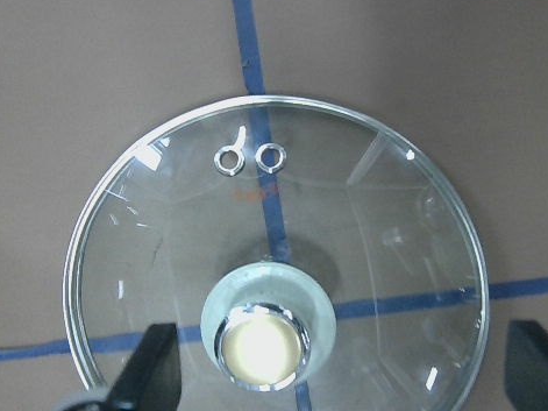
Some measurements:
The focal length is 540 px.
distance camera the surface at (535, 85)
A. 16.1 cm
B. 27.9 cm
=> B. 27.9 cm
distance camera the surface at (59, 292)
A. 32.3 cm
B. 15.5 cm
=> A. 32.3 cm
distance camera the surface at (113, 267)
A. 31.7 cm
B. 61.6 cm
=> A. 31.7 cm
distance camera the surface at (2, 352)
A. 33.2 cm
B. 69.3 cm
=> A. 33.2 cm
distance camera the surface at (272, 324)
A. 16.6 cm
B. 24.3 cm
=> B. 24.3 cm
